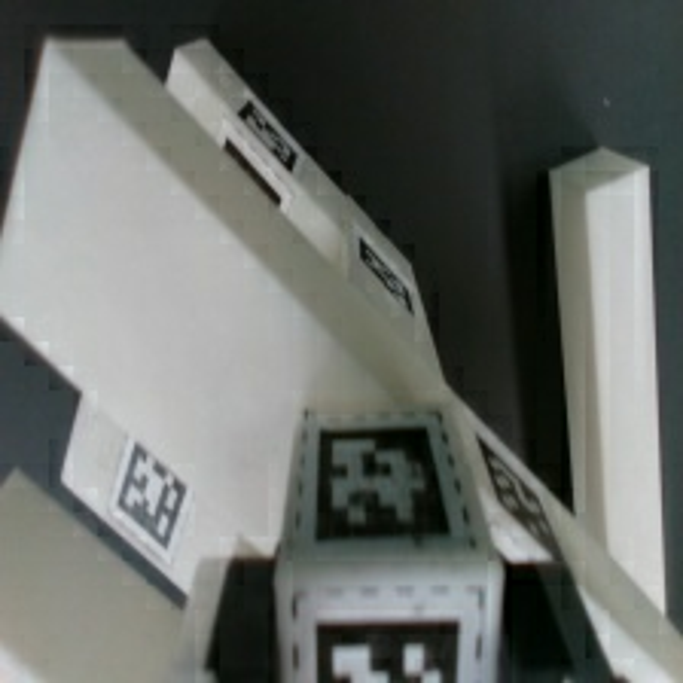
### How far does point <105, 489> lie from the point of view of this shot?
About 17cm.

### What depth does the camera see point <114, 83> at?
Roughly 9cm.

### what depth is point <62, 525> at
Approximately 12cm.

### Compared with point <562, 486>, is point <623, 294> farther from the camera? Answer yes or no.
No.

